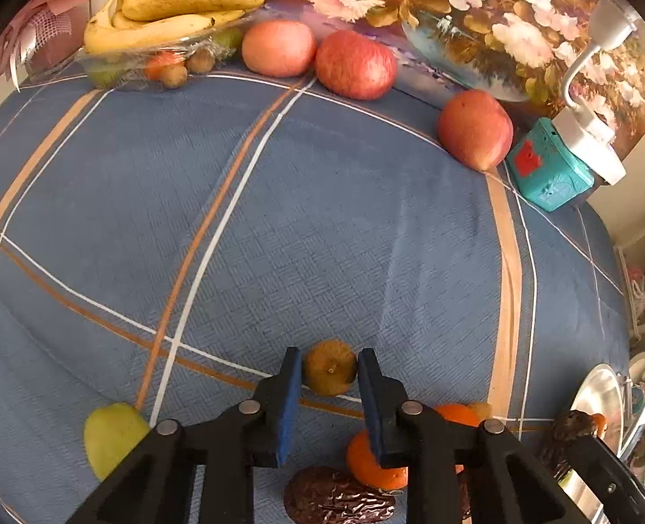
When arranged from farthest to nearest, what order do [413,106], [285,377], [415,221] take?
[413,106]
[415,221]
[285,377]

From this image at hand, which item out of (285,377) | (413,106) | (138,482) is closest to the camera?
(138,482)

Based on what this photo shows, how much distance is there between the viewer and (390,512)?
3.37 inches

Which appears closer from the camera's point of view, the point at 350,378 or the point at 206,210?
the point at 350,378

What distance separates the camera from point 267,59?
0.193 m

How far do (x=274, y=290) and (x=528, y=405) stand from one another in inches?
7.89

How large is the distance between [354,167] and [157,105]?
0.573ft

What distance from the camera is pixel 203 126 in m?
0.170

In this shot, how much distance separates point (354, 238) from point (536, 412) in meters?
0.196

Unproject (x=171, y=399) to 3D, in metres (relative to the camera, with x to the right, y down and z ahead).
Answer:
(-0.072, 0.064, 0.103)

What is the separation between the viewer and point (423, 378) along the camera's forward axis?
5.26 inches

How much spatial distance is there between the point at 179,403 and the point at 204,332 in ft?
0.125

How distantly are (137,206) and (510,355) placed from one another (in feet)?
0.865

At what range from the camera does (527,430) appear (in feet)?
0.436

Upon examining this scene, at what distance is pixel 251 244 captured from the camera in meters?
0.144

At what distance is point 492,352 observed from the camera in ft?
0.487

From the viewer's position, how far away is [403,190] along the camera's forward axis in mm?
180

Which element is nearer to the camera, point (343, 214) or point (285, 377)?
point (285, 377)

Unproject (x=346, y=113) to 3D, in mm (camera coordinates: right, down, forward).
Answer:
(19, -125, 205)

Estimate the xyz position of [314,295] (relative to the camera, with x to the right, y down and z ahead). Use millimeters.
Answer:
(-4, 17, 140)

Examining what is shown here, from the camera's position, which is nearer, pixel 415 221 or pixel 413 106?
pixel 415 221

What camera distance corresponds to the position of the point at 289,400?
8.4 cm

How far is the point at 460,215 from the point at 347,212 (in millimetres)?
90
